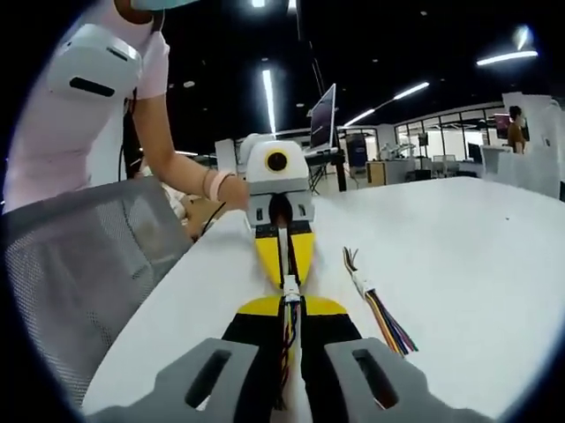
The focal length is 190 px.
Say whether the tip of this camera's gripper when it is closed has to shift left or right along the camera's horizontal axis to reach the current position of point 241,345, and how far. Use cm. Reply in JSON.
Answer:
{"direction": "left", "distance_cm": 2.9}

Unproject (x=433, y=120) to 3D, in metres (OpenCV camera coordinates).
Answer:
(4.470, -2.917, 3.911)

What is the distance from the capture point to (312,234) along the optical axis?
0.568 feet

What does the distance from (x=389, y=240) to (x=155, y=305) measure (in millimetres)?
307

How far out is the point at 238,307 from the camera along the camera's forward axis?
0.499ft

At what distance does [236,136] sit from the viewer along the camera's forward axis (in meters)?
5.077

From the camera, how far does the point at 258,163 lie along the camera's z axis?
216 millimetres

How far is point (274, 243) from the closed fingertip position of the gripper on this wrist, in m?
0.053

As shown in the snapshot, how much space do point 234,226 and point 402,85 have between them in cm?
464.0

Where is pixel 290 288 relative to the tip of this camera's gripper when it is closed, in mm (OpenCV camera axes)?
(-10, 2, 8)

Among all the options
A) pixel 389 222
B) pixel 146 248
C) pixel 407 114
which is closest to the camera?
pixel 146 248

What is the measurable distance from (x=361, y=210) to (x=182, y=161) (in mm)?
401

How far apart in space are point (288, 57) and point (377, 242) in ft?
9.887

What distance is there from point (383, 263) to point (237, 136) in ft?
18.699

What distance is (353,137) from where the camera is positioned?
16.236ft

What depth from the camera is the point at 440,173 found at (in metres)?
3.738

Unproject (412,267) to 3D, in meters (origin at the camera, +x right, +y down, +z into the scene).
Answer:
(0.131, 0.056, 0.160)

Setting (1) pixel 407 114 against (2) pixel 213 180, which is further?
(1) pixel 407 114

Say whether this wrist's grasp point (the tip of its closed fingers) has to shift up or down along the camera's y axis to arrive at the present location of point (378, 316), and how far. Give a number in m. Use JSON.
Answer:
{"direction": "down", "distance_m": 0.021}

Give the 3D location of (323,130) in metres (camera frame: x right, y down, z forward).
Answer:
(0.132, -0.315, 0.646)

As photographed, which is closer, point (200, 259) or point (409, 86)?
point (200, 259)

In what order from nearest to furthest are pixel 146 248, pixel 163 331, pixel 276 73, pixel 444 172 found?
pixel 163 331 < pixel 146 248 < pixel 276 73 < pixel 444 172

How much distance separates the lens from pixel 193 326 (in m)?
0.125

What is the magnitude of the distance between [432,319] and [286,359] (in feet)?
0.358

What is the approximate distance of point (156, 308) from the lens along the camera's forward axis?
0.144 meters

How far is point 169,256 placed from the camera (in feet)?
0.891

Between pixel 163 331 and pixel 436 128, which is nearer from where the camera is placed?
pixel 163 331
